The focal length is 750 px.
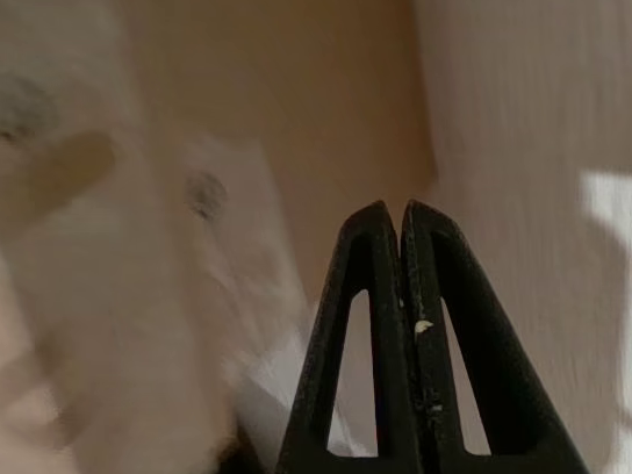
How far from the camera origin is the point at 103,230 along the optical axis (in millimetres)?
160

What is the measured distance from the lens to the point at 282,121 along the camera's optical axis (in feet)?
0.66

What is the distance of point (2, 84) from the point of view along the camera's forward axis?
0.14 meters

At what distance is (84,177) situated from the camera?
0.504ft

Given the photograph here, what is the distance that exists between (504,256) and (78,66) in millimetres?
172

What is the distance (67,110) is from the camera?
0.486 feet

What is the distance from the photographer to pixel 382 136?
0.24 metres

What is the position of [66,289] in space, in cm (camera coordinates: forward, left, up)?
(15.5, 5.1, -1.1)

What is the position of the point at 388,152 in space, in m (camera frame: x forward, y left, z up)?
(0.246, -0.024, 0.028)

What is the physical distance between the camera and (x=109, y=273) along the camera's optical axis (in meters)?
0.16

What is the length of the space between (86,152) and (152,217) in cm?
2.3

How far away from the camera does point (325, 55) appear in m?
0.21

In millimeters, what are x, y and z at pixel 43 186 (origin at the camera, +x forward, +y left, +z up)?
(147, 53, 10)

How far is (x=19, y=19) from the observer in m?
0.14
